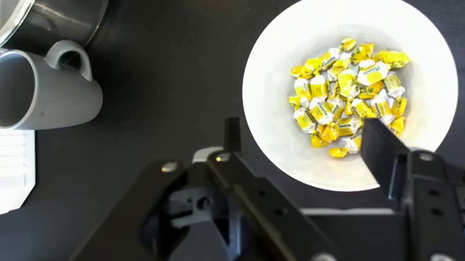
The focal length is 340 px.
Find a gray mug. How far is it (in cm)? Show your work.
Position in the image: (54, 98)
Opposite edges: (34, 54), (48, 129)
Size in pixels = √((48 - 34)² + (129 - 54)²) = 76 px
Actual size ≈ 8.6 cm
Depth = focal length × actual size / size in pixels = 340 × 8.6 / 76 = 38.5 cm
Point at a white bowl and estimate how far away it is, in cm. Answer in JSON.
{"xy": [268, 92], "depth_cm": 31.6}
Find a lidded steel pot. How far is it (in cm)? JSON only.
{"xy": [60, 18], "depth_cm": 41.4}
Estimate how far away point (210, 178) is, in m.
0.12
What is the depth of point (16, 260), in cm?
49.5
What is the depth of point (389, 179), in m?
0.14
